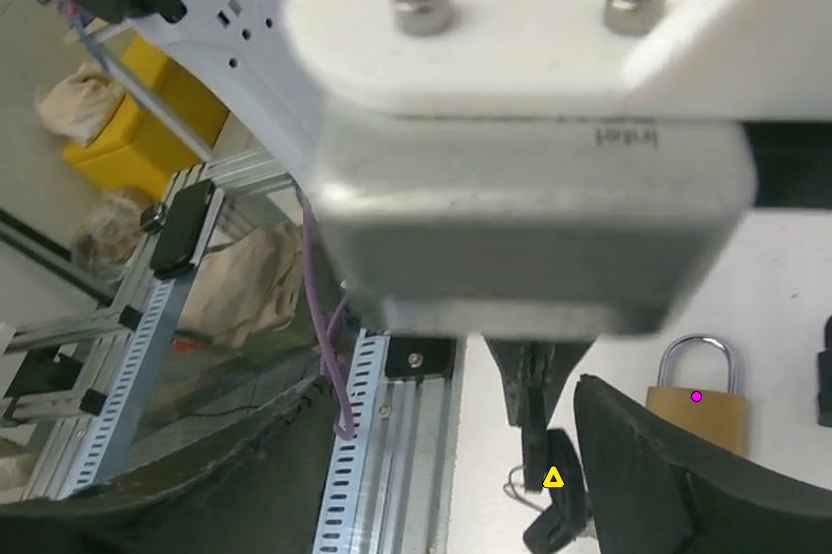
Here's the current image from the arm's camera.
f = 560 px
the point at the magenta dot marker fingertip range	30.5 cm.
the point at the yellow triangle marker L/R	Right.
